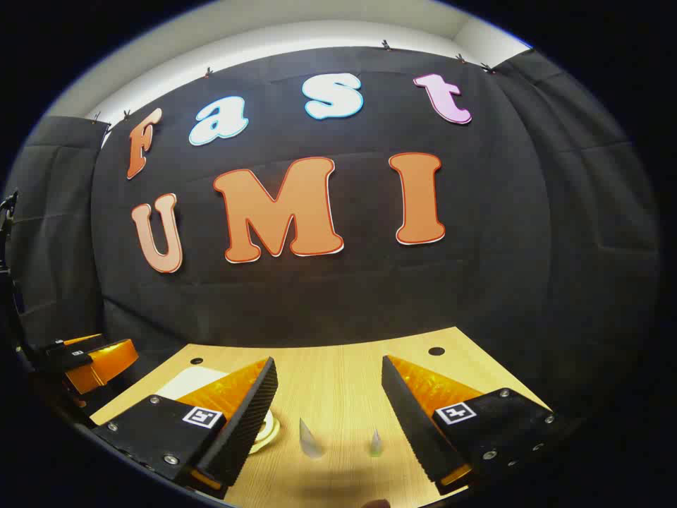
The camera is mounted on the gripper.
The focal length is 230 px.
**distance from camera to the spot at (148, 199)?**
Depth: 22.4in.

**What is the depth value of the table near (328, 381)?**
The camera is 20.8in from the table near (328, 381).

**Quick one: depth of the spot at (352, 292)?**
Looks like 26.6in.

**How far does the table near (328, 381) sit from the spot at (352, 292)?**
I get 12.0in.

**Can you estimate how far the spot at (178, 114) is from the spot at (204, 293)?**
Roughly 29.8in.

